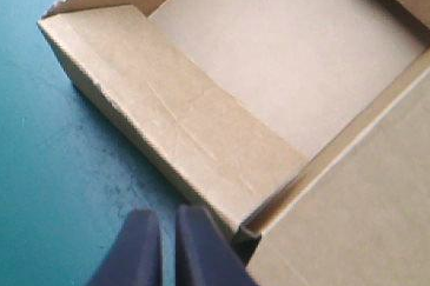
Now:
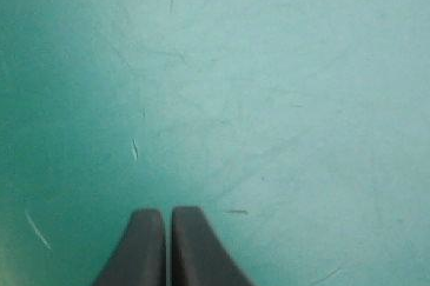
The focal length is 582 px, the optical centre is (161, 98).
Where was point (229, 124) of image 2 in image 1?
out of view
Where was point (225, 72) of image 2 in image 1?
out of view
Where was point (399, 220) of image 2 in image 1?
out of view
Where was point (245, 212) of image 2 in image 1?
out of view
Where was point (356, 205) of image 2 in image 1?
out of view
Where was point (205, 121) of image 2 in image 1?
out of view
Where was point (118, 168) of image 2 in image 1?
out of view
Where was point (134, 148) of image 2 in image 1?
out of view
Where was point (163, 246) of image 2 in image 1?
on the gripper
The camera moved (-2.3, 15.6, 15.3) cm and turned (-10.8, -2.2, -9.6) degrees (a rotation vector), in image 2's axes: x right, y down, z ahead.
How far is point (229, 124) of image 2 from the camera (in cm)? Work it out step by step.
Match in image 1: out of view, so can't triangulate
Estimated depth ≈ 25.0 cm
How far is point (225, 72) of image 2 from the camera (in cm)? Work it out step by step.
Match in image 1: out of view, so can't triangulate
Estimated depth ≈ 25.4 cm
